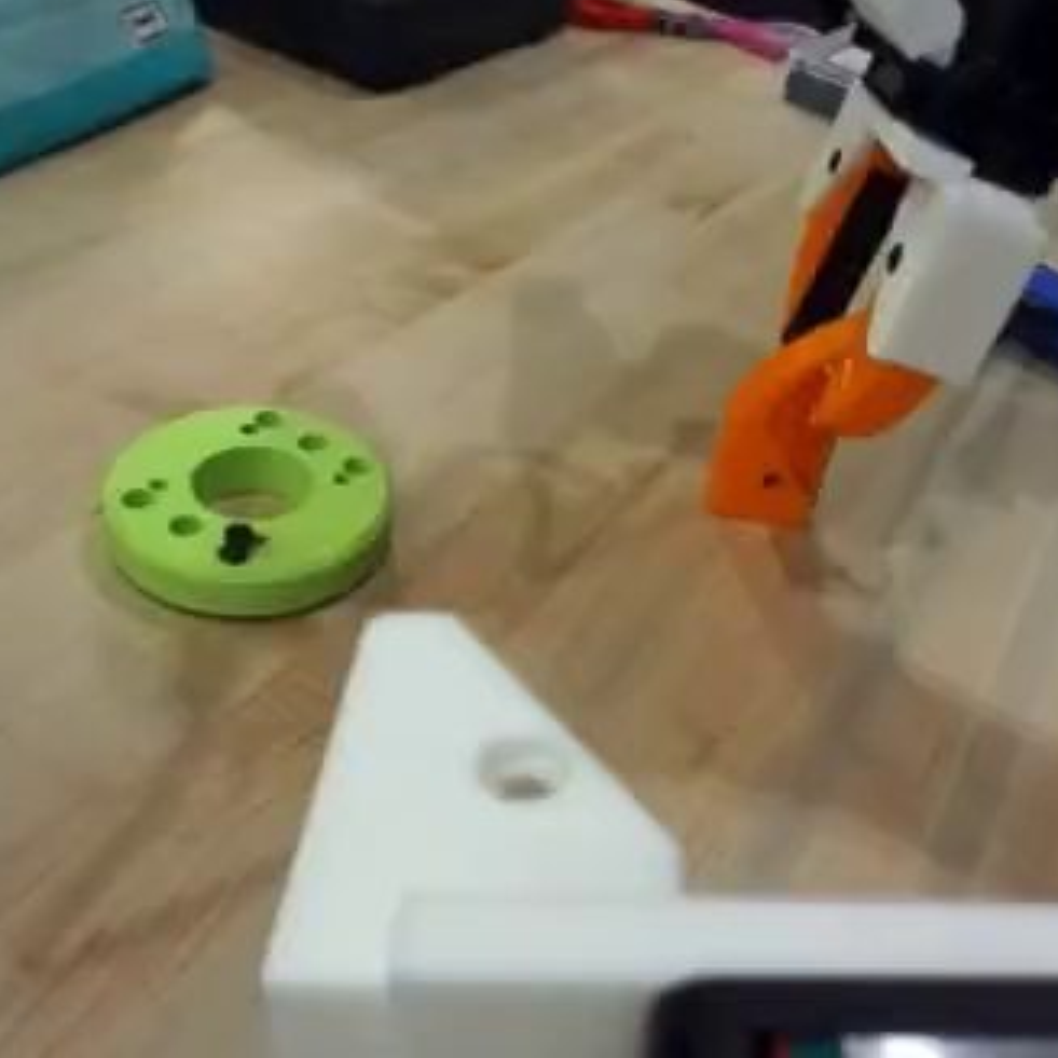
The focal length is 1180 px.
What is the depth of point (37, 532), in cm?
37.5
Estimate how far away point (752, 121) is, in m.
0.803
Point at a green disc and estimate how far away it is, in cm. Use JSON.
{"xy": [244, 490], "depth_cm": 40.3}
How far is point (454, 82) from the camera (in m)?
0.743
